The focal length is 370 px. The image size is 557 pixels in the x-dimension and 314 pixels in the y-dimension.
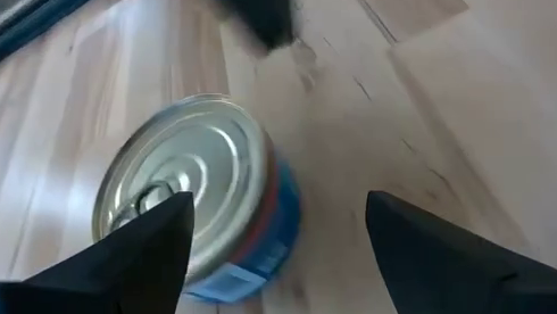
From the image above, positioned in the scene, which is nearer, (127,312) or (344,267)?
(127,312)

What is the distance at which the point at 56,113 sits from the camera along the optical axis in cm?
31.7

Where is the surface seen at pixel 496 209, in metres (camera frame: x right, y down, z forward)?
(0.075, 0.018, 0.134)

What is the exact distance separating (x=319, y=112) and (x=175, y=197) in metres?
0.109

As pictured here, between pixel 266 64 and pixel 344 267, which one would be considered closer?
pixel 344 267

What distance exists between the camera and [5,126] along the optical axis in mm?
352

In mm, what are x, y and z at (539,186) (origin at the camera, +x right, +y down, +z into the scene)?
(89, 10, 132)

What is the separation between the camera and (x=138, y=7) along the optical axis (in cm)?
35.3

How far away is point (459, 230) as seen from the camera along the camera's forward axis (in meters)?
0.083

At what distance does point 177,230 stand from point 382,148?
0.105 metres

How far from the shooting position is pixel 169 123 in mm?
160

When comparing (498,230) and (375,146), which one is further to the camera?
(375,146)

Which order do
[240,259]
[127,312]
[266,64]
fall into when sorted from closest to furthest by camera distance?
[127,312]
[240,259]
[266,64]

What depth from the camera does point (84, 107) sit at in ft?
0.978

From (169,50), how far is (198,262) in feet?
0.689

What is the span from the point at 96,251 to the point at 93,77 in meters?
0.299

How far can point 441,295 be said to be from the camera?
76 mm

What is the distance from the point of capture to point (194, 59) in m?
0.262

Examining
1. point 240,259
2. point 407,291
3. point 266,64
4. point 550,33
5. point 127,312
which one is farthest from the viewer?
point 266,64

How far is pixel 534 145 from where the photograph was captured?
0.139 m

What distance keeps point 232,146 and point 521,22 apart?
0.138 m

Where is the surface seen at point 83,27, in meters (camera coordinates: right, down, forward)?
(-0.218, -0.144, 0.390)

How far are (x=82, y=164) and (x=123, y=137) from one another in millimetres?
39
